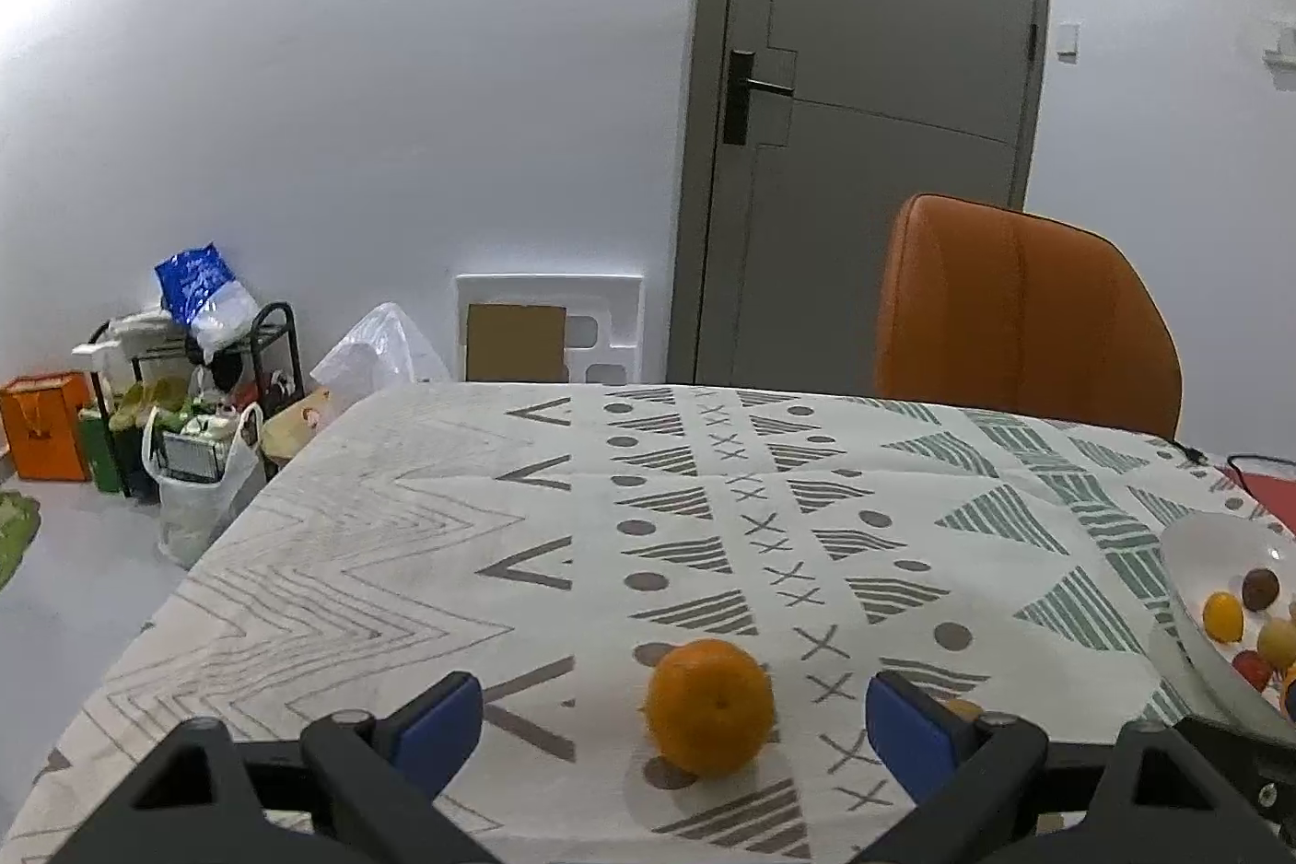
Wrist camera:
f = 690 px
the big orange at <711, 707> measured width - 1.6 inches
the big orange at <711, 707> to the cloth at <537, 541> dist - 5.7 inches
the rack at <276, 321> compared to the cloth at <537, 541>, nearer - The cloth
